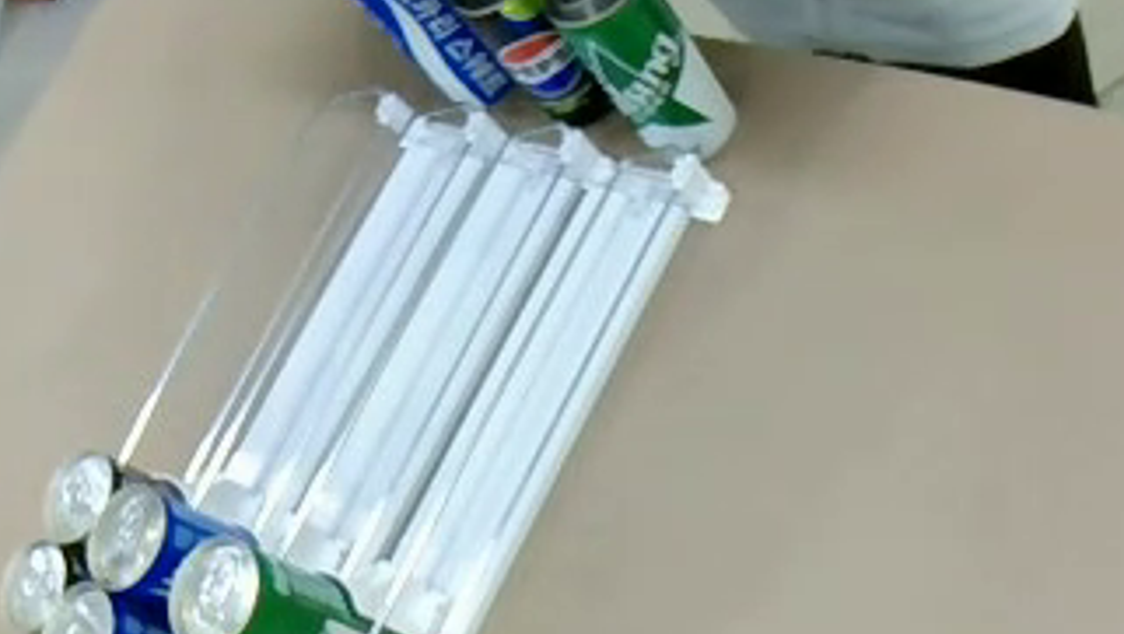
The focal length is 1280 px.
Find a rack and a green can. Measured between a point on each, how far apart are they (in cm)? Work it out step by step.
Rack: pixel (411, 404), depth ≈ 69.7 cm
Green can: pixel (611, 15), depth ≈ 57.0 cm
Difference across the image ≈ 20.7 cm
Depth difference = 69.7 − 57.0 = 12.7 cm
Straight-line distance = √(difference across the image² + depth difference²) = √(20.7² + 12.7²) = 24.3 cm
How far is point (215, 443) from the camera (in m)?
0.766
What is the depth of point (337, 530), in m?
0.689
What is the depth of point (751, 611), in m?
0.577
